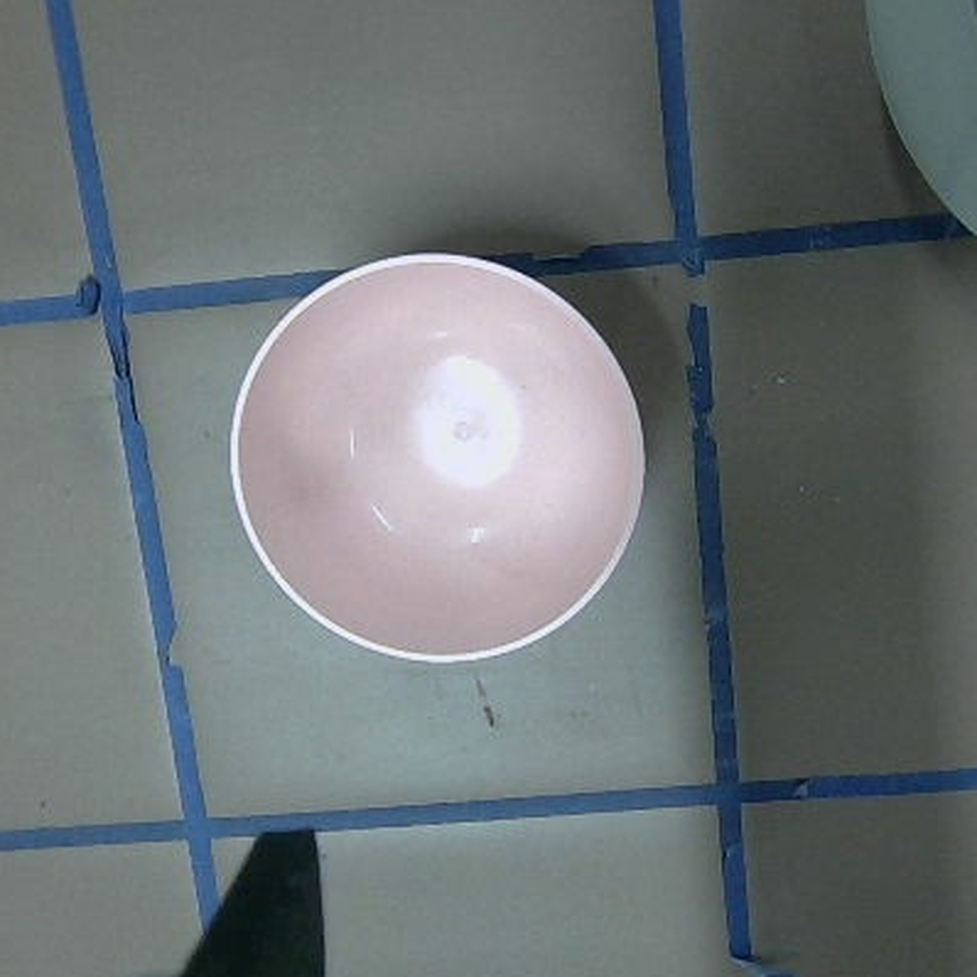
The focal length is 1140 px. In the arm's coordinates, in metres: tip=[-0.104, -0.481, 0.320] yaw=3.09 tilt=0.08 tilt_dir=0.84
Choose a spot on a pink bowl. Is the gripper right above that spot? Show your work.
Pink bowl: pixel (443, 462)
Going straight down, the gripper lands at: (641, 490)
Offset right in the picture ≈ -0.081 m
Offset up in the picture ≈ 0.000 m
Picture right, in the arm's axes = (cos(yaw), sin(yaw)) = (cos(3.09), sin(3.09)) = (-0.999, 0.052)
Picture up, in the arm's axes = (-sin(yaw), cos(yaw)) = (-0.052, -0.999)
Move = offset right × picture right + offset up × picture up = -0.081 × (-0.999, 0.052) + 0.000 × (-0.052, -0.999) = (0.081, -0.004) m
Target = tip + move = (-0.104, -0.481) + (0.081, -0.004) = (-0.023, -0.485) m
Distance to move = √(0.081² + (-0.004)²) = 0.081 m
Lined up (within 0.02 m)? 0.081 ≥ 0.02, so no
